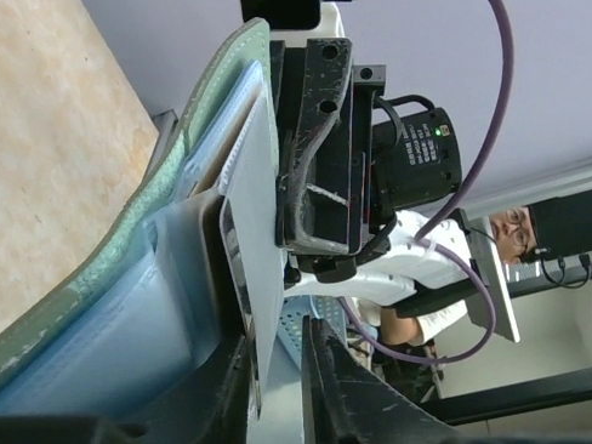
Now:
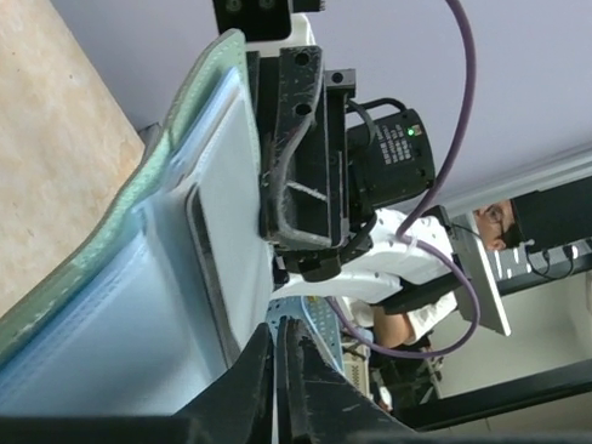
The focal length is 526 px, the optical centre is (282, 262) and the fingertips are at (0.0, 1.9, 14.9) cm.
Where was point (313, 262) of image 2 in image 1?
[328, 263]
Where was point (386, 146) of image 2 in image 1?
[411, 146]
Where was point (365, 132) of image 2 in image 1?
[391, 131]
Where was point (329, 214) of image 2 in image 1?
[348, 219]
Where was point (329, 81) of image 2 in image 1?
[357, 77]
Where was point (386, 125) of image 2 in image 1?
[412, 124]
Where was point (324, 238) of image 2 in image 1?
[342, 245]
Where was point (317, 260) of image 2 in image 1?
[332, 261]
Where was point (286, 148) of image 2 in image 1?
[308, 148]
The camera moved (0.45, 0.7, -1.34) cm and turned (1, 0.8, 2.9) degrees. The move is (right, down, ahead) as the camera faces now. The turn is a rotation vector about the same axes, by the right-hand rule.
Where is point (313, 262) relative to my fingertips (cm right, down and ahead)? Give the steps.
Same point in image 1: (328, 263)
Lens distortion: small
Corrected for the turn = (328, 263) rotated by (-1, -0.8, -2.9) degrees = (321, 270)
Disparity in x = 321 - 313 = 8 px, too small to triangulate
Estimated depth ≈ 39.3 cm
Right of the camera = (x - centre x) * depth / focal length = (313 - 282) * 39.3 / 526 = 2.3 cm
Down from the camera = (y - centre y) * depth / focal length = (262 - 262) * 39.3 / 526 = 0.0 cm
Offset = (right, down, depth) - fingertips = (2.3, 0.0, 39.3) - (0.0, 1.9, 14.9) = (2.3, -1.9, 24.4) cm
Is that point where the fingertips would close? no
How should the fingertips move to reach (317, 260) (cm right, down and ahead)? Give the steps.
Same point in image 1: (332, 261)
Lens distortion: small
Corrected for the turn = (332, 261) rotated by (-1, -0.8, -2.9) degrees = (325, 268)
Disparity in x = 325 - 317 = 8 px, too small to triangulate
Estimated depth ≈ 39.1 cm
Right of the camera = (x - centre x) * depth / focal length = (317 - 282) * 39.1 / 526 = 2.6 cm
Down from the camera = (y - centre y) * depth / focal length = (260 - 262) * 39.1 / 526 = -0.1 cm
Offset = (right, down, depth) - fingertips = (2.6, -0.1, 39.1) - (0.0, 1.9, 14.9) = (2.6, -2.0, 24.2) cm
Is that point where the fingertips would close? no
